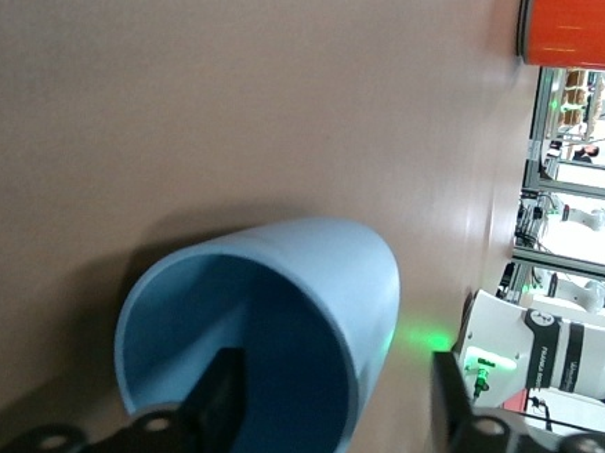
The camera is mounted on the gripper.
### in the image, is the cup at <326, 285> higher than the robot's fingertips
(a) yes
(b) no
(a)

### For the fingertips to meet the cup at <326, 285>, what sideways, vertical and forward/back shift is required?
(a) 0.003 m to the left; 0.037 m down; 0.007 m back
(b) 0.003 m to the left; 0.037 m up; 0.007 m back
(b)

